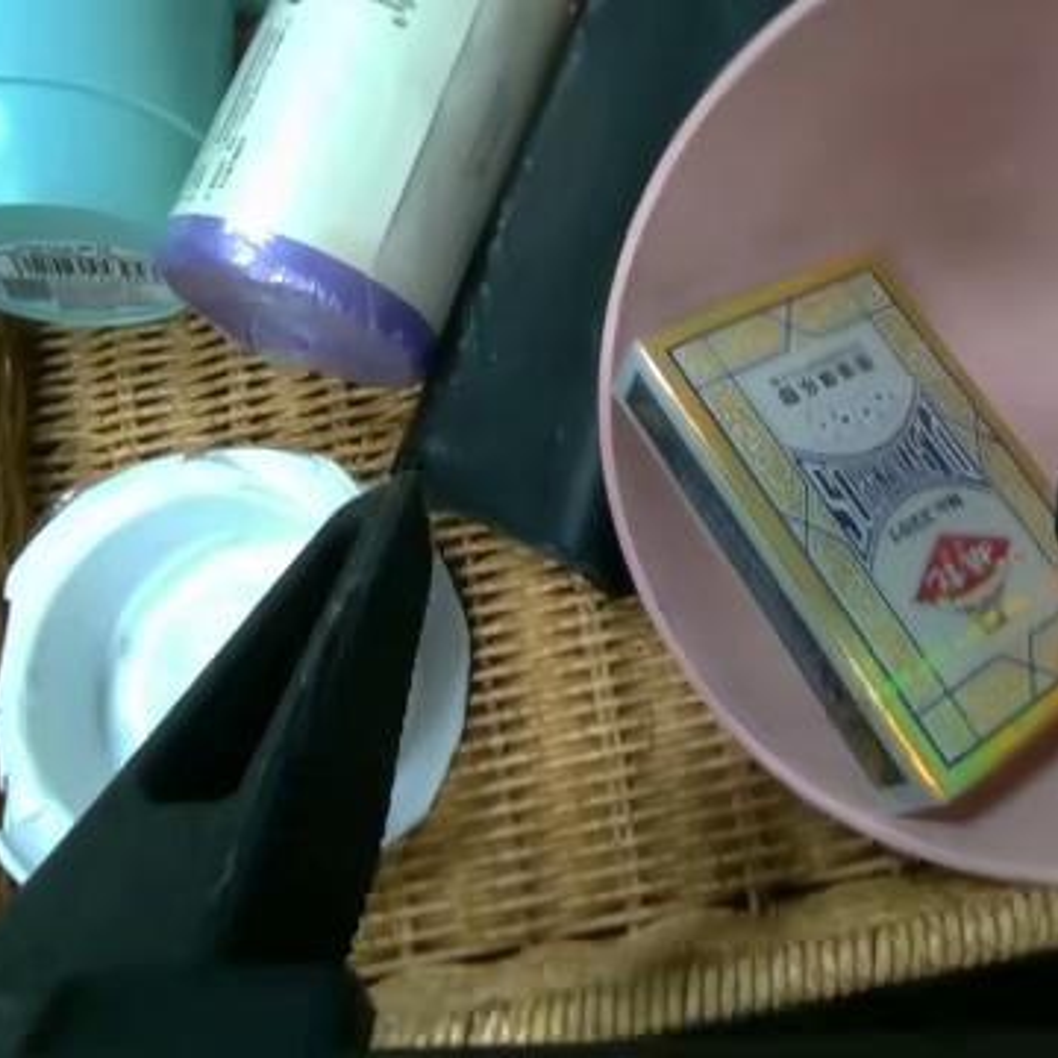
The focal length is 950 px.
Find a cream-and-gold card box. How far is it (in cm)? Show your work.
Location: (886, 527)
Edges: (739, 304), (1030, 742)
Size in pixels = √((1030 − 739)² + (742 − 304)²) = 526 px
True size ≈ 9.3 cm
Depth = focal length × true size ÷ size in pixels = 950 × 9.3 ÷ 526 = 16.8 cm
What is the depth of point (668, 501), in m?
0.183
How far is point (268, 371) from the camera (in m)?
0.265
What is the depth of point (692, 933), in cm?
19.3
